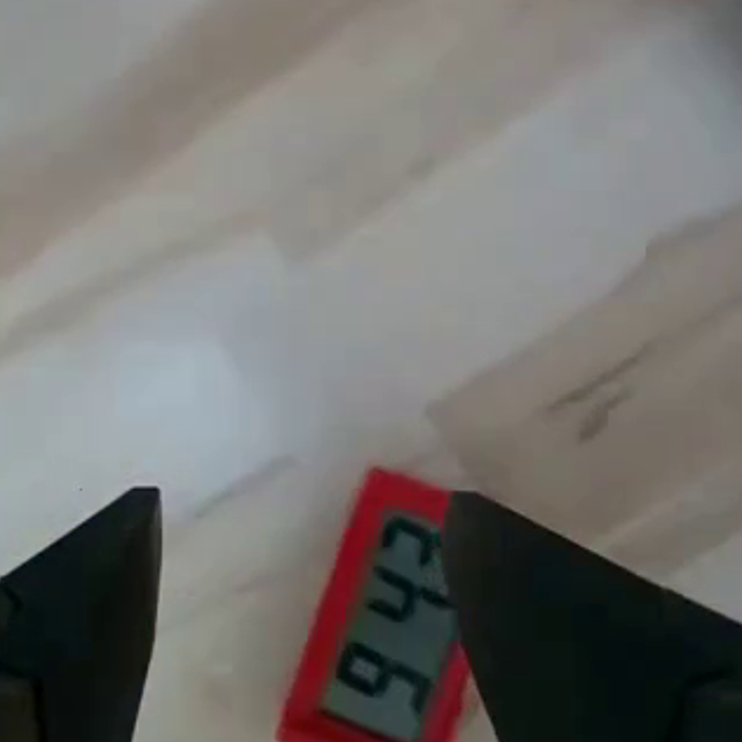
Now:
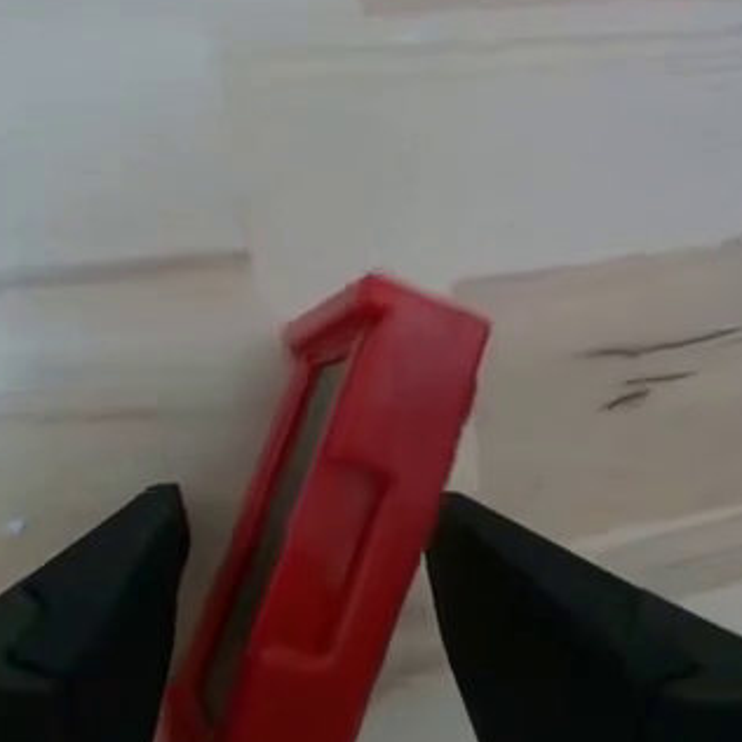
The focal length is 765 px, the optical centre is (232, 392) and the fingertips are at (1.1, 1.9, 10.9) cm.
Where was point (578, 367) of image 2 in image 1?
[546, 423]
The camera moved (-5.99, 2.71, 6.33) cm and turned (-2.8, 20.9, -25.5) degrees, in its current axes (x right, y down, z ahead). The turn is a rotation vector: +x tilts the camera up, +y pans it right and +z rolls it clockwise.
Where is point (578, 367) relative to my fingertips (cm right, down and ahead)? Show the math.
Match in image 1: (546, 423)
Lens distortion: small
Corrected for the turn = (546, 423) rotated by (2.8, -20.9, 25.5) degrees = (227, 449)
Disparity in x = 227 - 578 = -351 px
Pixels from centre = 227 - 232 = -5 px
Depth = (focal length * move right - pixels from centre * move ahead) / disparity = (765 * (-5.99) - (-5) * 6.33) / (-351) = (-4582.35 - (-31.65)) / (-351) = -4550.7 / (-351) = 13.0 cm
Right of the camera = (x - centre x) * depth / focal length = (578 - 232) * 13.0 / 765 = 5.9 cm
Down from the camera = (y - centre y) * depth / focal length = (367 - 392) * 13.0 / 765 = -0.4 cm
From the fingertips = (right, down, depth) - fingertips = (5.9, -0.4, 13.0) - (1.1, 1.9, 10.9) = (4.8, -2.3, 2.1) cm
Between the fingers? no
